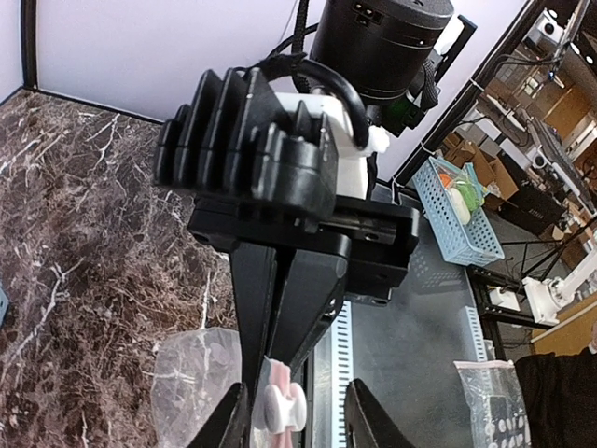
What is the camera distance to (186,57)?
585 millimetres

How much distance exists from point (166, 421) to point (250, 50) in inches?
25.44

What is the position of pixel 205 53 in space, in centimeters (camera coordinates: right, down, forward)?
(-17.4, -35.3, 57.9)

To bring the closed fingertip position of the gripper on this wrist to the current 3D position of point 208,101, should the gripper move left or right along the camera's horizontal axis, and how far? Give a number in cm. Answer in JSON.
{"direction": "left", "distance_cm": 1.8}

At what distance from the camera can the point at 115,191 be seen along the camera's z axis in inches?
19.37

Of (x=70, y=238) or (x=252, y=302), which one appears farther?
(x=70, y=238)

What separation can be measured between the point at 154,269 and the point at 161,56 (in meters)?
0.45

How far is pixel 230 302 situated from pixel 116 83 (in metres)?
0.57

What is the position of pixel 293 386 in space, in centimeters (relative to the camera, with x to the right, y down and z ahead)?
(0.1, 5.0, 9.1)

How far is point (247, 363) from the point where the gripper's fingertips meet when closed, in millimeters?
32

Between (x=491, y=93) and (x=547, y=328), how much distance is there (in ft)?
2.40

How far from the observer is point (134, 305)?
1.304ft

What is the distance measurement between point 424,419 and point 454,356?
0.547 feet

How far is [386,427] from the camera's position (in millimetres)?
63

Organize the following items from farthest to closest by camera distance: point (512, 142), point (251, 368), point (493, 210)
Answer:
point (493, 210) → point (512, 142) → point (251, 368)

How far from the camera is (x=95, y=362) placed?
328 mm

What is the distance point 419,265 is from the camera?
2.230 feet

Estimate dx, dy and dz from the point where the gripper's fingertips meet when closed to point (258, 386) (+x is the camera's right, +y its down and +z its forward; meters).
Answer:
(-0.015, 0.009, 0.022)

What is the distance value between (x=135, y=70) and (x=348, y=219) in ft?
2.27

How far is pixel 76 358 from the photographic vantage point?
318mm

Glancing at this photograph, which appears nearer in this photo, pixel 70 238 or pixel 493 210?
pixel 70 238

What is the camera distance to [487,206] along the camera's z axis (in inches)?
115.22

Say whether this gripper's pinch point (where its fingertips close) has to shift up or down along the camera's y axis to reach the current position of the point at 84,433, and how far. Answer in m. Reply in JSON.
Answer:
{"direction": "down", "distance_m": 0.192}

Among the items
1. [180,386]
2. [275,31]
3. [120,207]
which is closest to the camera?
[180,386]

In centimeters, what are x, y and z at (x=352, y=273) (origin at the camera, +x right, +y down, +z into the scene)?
(2.9, 2.2, 14.8)

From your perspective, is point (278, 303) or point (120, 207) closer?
point (278, 303)

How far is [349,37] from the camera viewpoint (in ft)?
0.40
